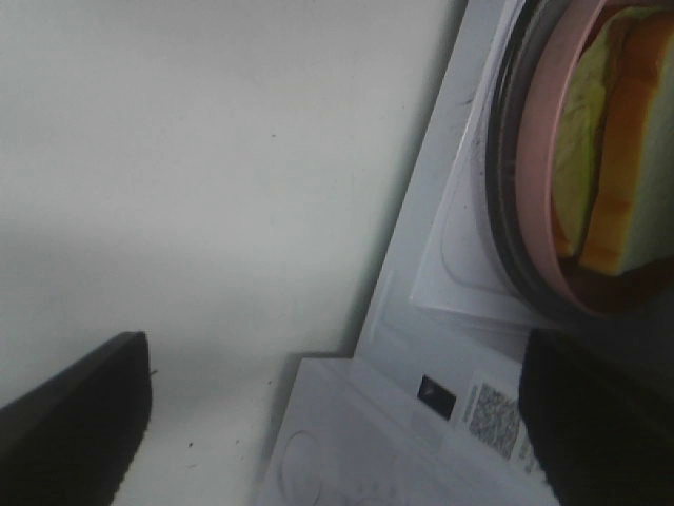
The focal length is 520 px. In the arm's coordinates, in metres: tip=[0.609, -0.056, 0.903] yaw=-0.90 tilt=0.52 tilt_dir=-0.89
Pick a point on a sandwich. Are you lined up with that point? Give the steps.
Sandwich: at (621, 157)
Going straight down, the gripper lands at: (165, 197)
Offset right in the picture ≈ 0.220 m
Offset up in the picture ≈ 0.013 m
Picture right, in the arm's axes = (cos(yaw), sin(yaw)) = (cos(-0.90), sin(-0.90)) = (0.622, -0.783)
Picture up, in the arm's axes = (-sin(yaw), cos(yaw)) = (0.783, 0.622)
Move = offset right × picture right + offset up × picture up = 0.220 × (0.622, -0.783) + 0.013 × (0.783, 0.622) = (0.147, -0.164) m
Target = tip + move = (0.609, -0.056) + (0.147, -0.164) = (0.756, -0.220) m
Length of the move = √(0.147² + (-0.164)²) = 0.220 m
Lined up (within 0.02 m)? 0.220 ≥ 0.02, so no
